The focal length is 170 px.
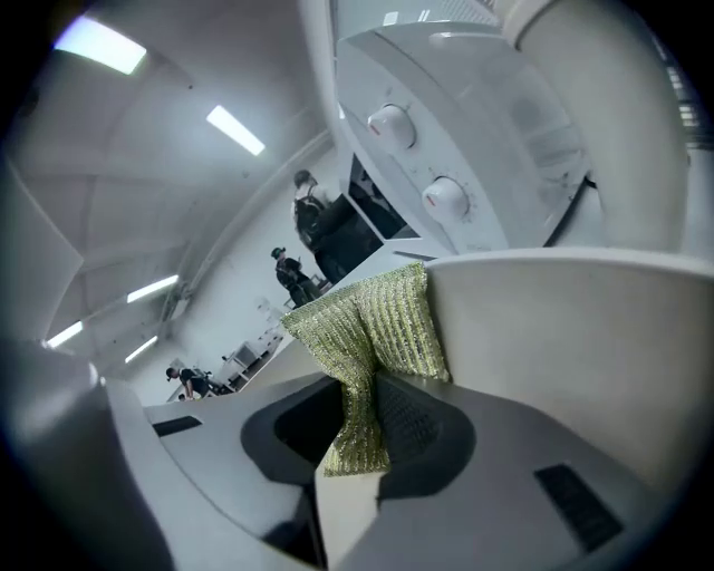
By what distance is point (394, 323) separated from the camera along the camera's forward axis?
104 millimetres

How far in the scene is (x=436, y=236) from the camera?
0.649ft

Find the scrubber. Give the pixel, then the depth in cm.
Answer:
(373, 323), 10.5 cm

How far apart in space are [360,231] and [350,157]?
34.24 inches

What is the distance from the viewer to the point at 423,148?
0.11 m

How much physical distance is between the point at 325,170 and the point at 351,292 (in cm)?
394.5

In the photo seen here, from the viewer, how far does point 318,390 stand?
3.00 inches

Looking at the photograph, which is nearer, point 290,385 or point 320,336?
point 290,385

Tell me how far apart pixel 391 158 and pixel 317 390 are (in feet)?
0.64

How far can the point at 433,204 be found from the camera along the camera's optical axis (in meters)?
0.14

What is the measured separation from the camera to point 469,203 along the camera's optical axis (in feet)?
0.38

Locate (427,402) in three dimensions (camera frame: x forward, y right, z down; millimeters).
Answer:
(61, 28, 49)

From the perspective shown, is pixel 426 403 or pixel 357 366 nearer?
pixel 426 403

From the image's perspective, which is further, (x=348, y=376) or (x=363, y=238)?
(x=363, y=238)

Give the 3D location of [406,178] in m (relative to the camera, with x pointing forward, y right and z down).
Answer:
(0.150, 0.046, -0.108)

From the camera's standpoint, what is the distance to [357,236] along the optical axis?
3.697 feet

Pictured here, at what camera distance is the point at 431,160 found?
0.11 meters

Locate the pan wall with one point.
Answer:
(581, 335)

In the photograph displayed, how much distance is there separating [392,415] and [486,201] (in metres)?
0.16
